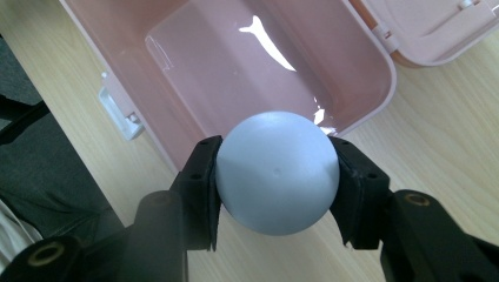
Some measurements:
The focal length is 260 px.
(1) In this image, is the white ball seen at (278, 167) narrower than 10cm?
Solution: Yep.
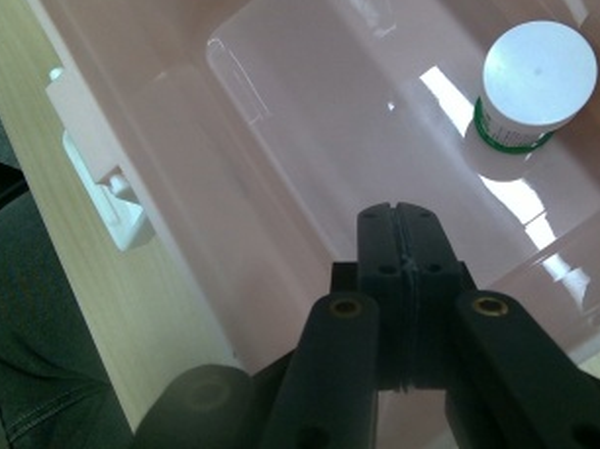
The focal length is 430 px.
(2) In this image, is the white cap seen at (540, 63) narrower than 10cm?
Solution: Yep.
